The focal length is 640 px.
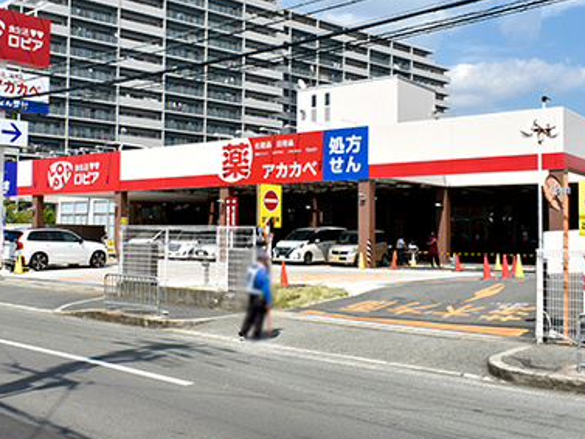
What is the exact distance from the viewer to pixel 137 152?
39798 mm

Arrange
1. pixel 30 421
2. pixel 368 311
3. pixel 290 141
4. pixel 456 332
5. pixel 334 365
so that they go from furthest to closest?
pixel 290 141, pixel 368 311, pixel 456 332, pixel 334 365, pixel 30 421

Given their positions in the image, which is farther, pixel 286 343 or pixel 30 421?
pixel 286 343

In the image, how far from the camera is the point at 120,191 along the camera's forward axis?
40669 mm

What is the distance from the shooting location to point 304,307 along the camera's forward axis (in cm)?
1674

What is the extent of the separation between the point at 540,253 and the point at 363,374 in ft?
14.5

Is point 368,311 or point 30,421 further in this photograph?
point 368,311

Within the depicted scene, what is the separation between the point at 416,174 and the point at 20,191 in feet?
97.4

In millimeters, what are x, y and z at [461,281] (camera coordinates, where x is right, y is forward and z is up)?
(5354, 20994, -1986)

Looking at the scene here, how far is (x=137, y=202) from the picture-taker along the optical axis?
172 ft

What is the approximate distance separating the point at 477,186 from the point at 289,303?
21786 mm

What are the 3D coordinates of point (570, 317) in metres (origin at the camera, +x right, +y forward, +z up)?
(5.01, 12.15, -1.78)

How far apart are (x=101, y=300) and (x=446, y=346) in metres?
10.4

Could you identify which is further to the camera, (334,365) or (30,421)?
(334,365)

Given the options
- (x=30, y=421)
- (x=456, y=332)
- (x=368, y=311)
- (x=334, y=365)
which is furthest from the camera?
(x=368, y=311)

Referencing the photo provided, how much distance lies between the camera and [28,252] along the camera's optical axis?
26017 millimetres

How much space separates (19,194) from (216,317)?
1402 inches

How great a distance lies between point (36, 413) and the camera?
708 centimetres

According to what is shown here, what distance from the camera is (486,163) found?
1150 inches

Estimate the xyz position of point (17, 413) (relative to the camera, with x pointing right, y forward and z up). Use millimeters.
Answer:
(-3163, 7055, -2241)

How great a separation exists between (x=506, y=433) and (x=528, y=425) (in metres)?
0.53

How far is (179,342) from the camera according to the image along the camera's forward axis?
12.7 metres

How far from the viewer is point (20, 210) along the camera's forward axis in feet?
194
